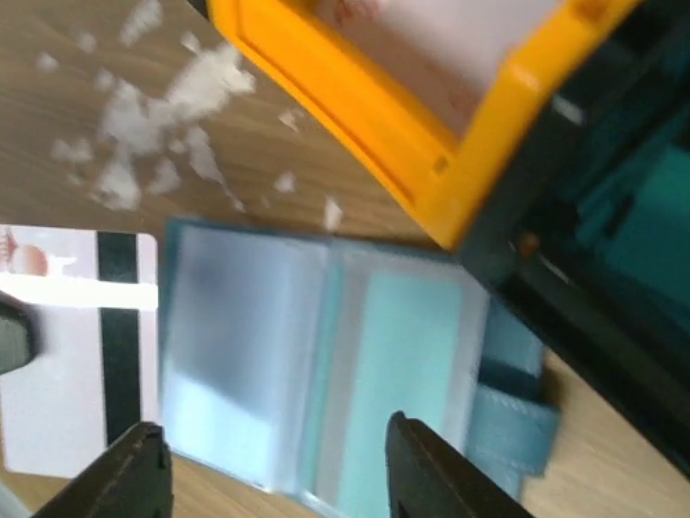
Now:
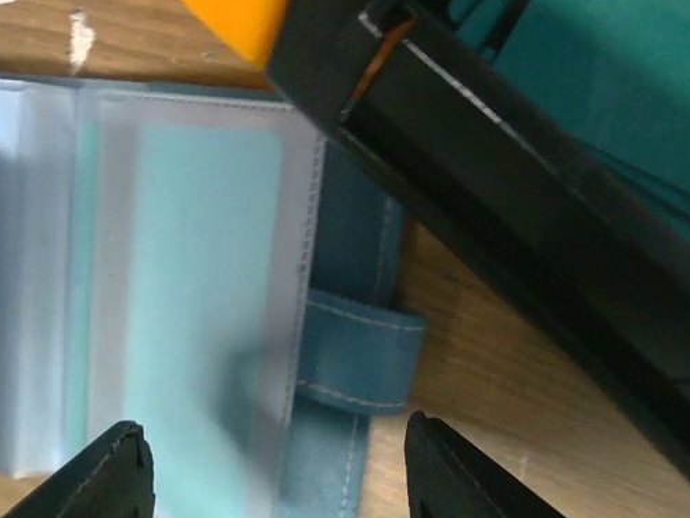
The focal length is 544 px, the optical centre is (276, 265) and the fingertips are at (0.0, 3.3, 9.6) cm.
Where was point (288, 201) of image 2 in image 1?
[465, 326]
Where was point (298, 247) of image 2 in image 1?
[470, 356]
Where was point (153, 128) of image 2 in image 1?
[377, 275]
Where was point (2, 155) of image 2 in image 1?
[278, 284]
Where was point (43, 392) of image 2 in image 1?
[288, 433]
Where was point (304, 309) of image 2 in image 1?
[473, 397]
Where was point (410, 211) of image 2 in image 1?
[541, 342]
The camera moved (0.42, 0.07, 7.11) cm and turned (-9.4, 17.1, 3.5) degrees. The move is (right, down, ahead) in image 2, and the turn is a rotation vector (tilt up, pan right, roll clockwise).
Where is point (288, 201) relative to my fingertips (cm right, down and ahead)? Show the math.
Same point in image 1: (465, 326)
Lens distortion: small
Without the rotation = (465, 326) rotated by (9.4, -17.1, -3.5) degrees = (295, 229)
Parallax in y = 229 - 201 = 28 px
Pixels from centre = 229 - 265 = -36 px
Depth = (focal length × move down - pixels from centre × move ahead) / parallax = (544 × 0.07 - (-36) × 7.11) / 28 = (38.08 - (-255.96)) / 28 = 294.04 / 28 = 10.5 cm
Right of the camera = (x - centre x) × depth / focal length = (288 - 276) × 10.5 / 544 = 0.2 cm
Down from the camera = (y - centre y) × depth / focal length = (201 - 265) × 10.5 / 544 = -1.2 cm
Offset = (right, down, depth) - fingertips = (0.2, -1.2, 10.5) - (0.0, 3.3, 9.6) = (0.2, -4.5, 0.9) cm
Between the fingers? no
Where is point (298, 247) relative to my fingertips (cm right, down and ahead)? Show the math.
Same point in image 1: (470, 356)
Lens distortion: small
Without the rotation = (470, 356) rotated by (9.4, -17.1, -3.5) degrees = (301, 256)
Parallax in y = 256 - 247 = 9 px, too small to triangulate
Estimated depth ≈ 9.7 cm
Right of the camera = (x - centre x) × depth / focal length = (298 - 276) × 9.7 / 544 = 0.4 cm
Down from the camera = (y - centre y) × depth / focal length = (247 - 265) × 9.7 / 544 = -0.3 cm
Offset = (right, down, depth) - fingertips = (0.4, -0.3, 9.7) - (0.0, 3.3, 9.6) = (0.4, -3.6, 0.1) cm
Between the fingers? no
